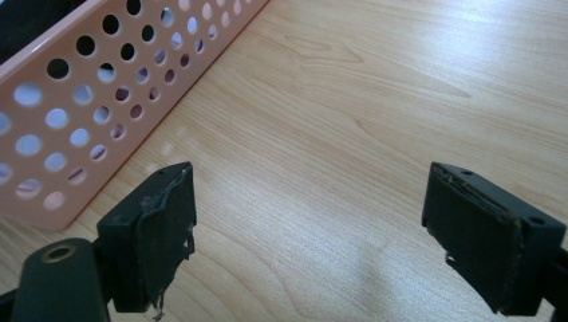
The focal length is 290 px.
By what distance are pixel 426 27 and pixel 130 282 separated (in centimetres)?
24.3

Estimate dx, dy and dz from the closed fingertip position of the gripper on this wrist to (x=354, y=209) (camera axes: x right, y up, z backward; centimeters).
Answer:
(2.9, -1.9, -4.2)

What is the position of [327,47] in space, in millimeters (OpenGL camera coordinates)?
(32, 83, -213)

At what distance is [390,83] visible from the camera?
19.3 cm

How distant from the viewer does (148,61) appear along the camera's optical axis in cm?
15.7

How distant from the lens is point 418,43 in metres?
0.209

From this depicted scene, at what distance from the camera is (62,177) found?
0.464ft

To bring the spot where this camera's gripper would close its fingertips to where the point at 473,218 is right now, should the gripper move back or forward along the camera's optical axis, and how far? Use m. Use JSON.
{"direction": "back", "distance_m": 0.040}

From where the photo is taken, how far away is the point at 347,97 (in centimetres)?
19.0

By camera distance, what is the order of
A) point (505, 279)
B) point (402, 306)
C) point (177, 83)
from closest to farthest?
point (505, 279) < point (402, 306) < point (177, 83)

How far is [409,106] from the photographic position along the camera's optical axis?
18.3cm

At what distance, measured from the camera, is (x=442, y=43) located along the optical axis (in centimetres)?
20.7

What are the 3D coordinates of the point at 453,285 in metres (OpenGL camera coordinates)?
(0.079, -0.058, -0.134)

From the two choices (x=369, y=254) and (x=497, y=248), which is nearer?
(x=497, y=248)

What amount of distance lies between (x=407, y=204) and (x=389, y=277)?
0.039m

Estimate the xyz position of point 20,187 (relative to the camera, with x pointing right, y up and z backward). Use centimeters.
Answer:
(-11.7, -1.2, -12.8)

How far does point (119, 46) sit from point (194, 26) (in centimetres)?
5.7

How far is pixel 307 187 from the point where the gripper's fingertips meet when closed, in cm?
5.1

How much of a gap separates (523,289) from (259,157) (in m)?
0.132

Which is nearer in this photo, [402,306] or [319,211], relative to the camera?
[402,306]

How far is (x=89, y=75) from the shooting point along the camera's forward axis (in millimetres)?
131

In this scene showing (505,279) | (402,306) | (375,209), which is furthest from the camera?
(375,209)

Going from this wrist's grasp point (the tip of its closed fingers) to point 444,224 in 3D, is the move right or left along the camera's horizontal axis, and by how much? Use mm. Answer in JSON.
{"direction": "right", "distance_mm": 38}

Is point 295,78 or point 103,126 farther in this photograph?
point 295,78

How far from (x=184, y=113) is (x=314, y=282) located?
0.431 feet

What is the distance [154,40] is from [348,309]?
16.6 centimetres

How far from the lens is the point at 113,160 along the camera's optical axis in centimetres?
16.6
